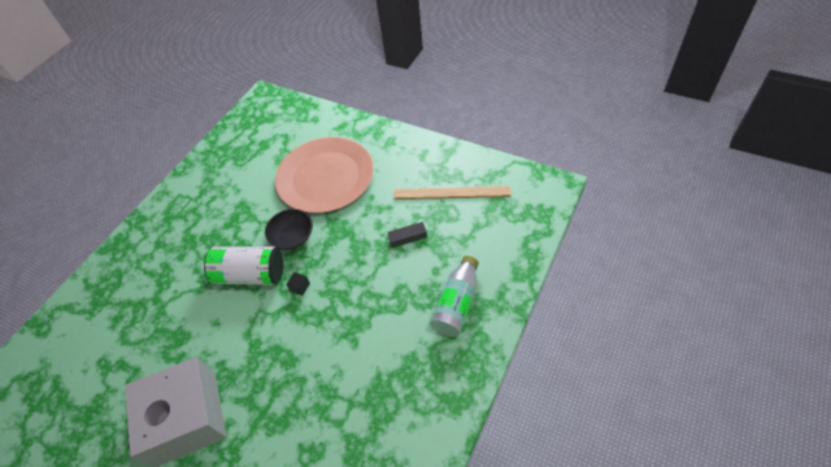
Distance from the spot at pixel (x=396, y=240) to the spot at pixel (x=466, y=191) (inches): 7.0in
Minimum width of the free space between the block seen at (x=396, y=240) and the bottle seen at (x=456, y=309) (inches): 3.5in
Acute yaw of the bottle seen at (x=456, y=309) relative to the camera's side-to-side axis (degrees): 68 degrees
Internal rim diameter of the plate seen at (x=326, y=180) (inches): 7.8in
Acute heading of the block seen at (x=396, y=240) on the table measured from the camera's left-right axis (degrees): 16 degrees
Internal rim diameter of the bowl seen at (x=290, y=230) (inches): 3.3in
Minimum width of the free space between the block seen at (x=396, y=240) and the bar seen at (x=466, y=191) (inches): 2.7in
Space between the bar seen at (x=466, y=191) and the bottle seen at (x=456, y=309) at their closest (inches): 6.1in
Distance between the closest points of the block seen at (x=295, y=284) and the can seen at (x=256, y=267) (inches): 0.8in
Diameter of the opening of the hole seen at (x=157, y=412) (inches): 1.5in
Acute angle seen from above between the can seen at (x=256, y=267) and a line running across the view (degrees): 4 degrees
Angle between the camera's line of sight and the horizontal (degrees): 55 degrees
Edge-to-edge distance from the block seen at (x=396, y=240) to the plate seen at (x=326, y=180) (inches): 4.2in
